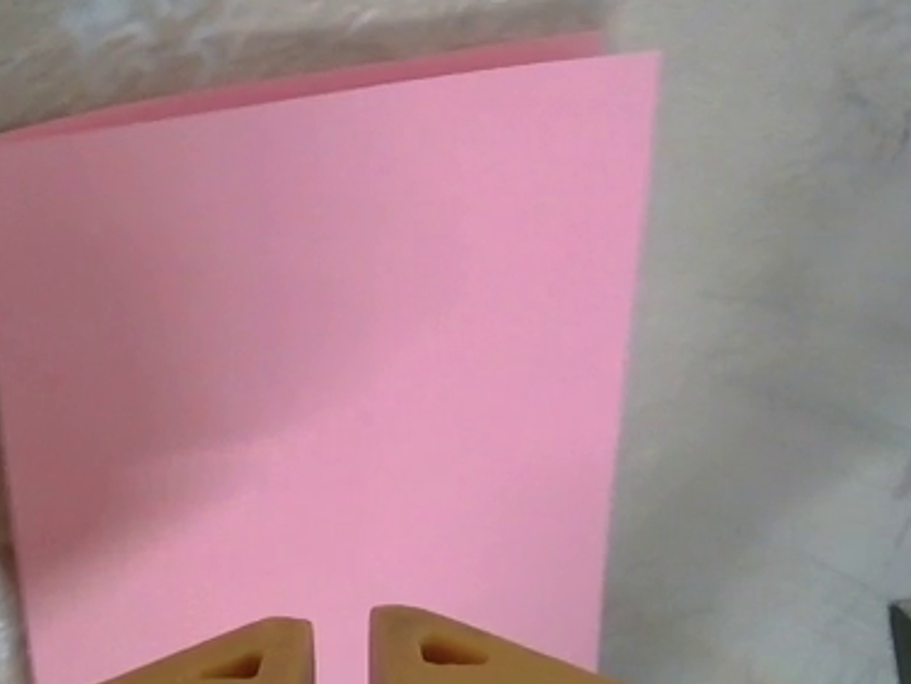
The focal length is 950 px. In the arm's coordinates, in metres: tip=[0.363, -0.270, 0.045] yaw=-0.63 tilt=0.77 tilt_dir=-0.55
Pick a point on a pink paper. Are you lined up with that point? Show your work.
Pink paper: at (305, 329)
Where the gripper would land if lowered straight down: (180, 532)
Gap right in the image ≈ 0.019 m
Gap up in the image ≈ 0.021 m
Image right, in the arm's axes = (cos(yaw), sin(yaw)) = (cos(-0.63), sin(-0.63)) = (0.808, -0.589)
Image up, in the arm's axes = (-sin(yaw), cos(yaw)) = (0.589, 0.808)
Move = gap right × image right + gap up × image up = 0.019 × (0.808, -0.589) + 0.021 × (0.589, 0.808) = (0.028, 0.006) m
New position = tip + move = (0.363, -0.270) + (0.028, 0.006) = (0.391, -0.264) m
Length of the move = √(0.028² + 0.006²) = 0.029 m
Lined up (within 0.02 m)? 0.029 ≥ 0.02, so no
